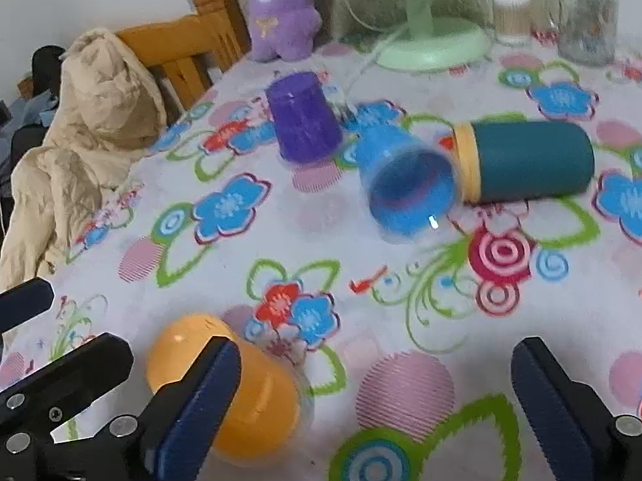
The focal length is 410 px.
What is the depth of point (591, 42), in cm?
42.4
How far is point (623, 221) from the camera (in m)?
0.281
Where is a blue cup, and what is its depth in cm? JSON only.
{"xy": [409, 181], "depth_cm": 34.0}
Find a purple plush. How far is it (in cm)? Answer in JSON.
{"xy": [285, 20], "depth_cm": 56.7}
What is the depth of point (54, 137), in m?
0.671
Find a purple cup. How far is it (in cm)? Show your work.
Location: (306, 124)
Opposite edges: (274, 125), (332, 110)
Size in the image = √((332 − 274)² + (125 − 110)²) = 60 px
True size ≈ 5.7 cm
Depth = focal length × true size ÷ size in the image = 410 × 5.7 ÷ 60 = 39.0 cm
